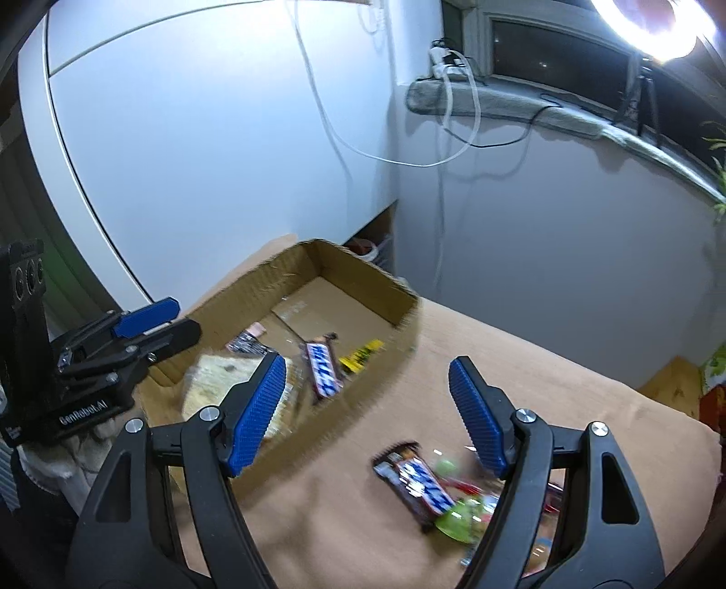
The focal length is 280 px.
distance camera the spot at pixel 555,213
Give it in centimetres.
48.0 centimetres
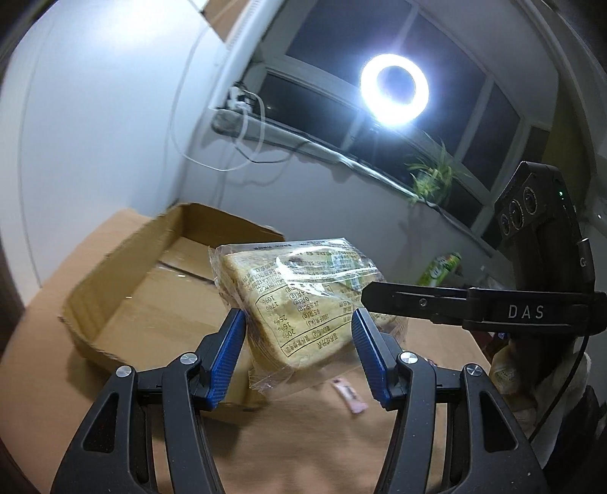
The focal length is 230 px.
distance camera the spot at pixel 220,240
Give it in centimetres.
33.9 centimetres
